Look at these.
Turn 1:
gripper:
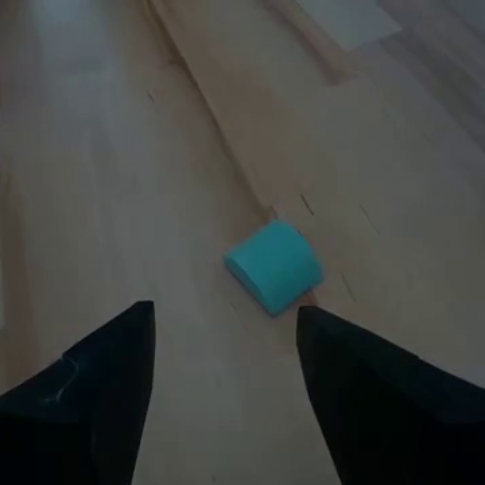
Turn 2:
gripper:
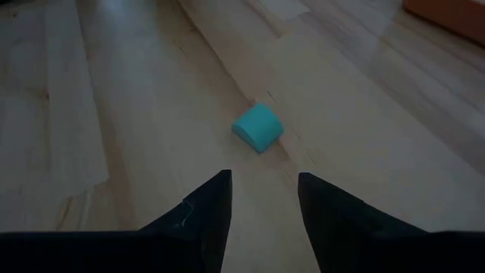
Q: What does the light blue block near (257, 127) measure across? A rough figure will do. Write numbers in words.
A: Three centimetres
